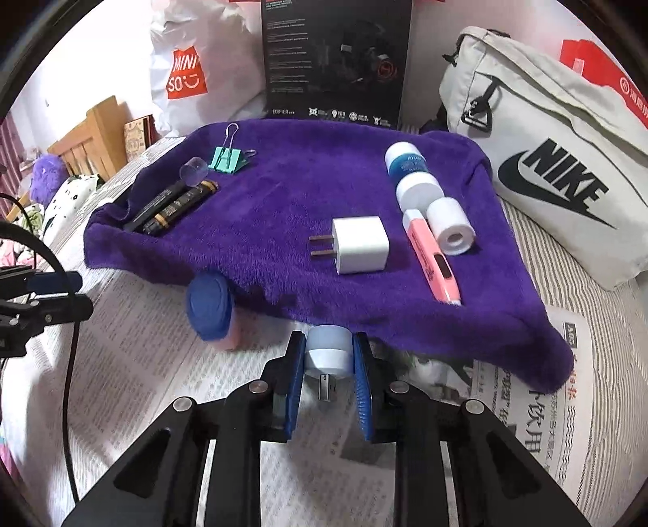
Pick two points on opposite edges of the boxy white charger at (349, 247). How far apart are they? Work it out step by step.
Physical size ≈ 3.2 cm
Endpoints: (347, 218), (351, 273)
Size in pixels = √((351 - 347)² + (273 - 218)²) = 55 px
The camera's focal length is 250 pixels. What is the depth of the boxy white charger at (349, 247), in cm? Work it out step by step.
Distance from the camera = focal length × physical size / size in pixels = 250 × 3.2 / 55 = 14.5 cm
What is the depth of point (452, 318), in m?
0.10
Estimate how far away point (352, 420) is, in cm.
10.5
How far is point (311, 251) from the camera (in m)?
0.16
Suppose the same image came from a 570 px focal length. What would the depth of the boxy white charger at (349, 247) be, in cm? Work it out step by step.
Distance from the camera = focal length × physical size / size in pixels = 570 × 3.2 / 55 = 33.2 cm
